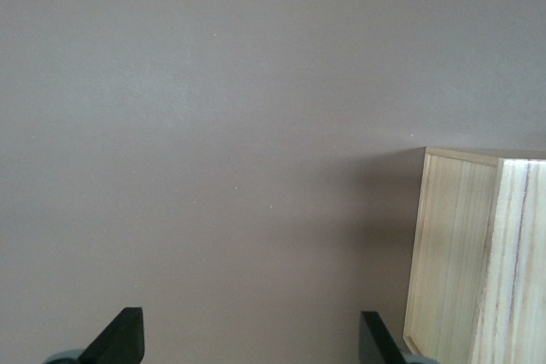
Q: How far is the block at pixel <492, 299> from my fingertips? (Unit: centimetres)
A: The block at pixel <492, 299> is 37.6 centimetres away.
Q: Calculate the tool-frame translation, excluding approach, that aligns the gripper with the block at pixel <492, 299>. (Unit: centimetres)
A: Shift 26.4 centimetres right and 8.3 centimetres down.
